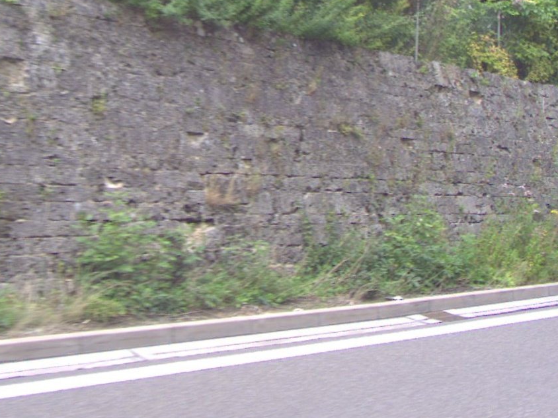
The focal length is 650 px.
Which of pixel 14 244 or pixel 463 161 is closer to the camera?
pixel 14 244

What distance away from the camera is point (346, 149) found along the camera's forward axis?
10289mm

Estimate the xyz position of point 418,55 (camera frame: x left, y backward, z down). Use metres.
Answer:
(-2.50, -12.44, -2.73)

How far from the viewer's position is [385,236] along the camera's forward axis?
10087mm

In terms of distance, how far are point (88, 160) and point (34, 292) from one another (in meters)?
1.68

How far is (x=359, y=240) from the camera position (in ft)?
30.4

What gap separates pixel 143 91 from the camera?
812cm

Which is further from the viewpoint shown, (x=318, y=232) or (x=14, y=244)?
(x=318, y=232)

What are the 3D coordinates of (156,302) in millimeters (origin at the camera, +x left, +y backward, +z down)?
(1357, -7065, 985)

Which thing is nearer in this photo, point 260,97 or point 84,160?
point 84,160

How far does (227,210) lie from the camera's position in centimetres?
858

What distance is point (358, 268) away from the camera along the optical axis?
9.19 metres

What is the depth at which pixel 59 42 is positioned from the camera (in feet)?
24.5

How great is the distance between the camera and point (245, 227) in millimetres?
8745

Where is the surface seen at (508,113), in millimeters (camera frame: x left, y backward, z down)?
(-4462, -13730, -1838)

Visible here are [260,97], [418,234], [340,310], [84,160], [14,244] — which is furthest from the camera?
[418,234]

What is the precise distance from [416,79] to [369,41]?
4.30ft

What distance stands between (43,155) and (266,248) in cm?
317

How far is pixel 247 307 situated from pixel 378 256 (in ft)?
8.89

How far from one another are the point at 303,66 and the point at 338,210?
7.30 ft

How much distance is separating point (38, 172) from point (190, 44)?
9.73 feet

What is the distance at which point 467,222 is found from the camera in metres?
11.7

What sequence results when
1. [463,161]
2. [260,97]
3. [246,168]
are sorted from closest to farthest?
[246,168] → [260,97] → [463,161]
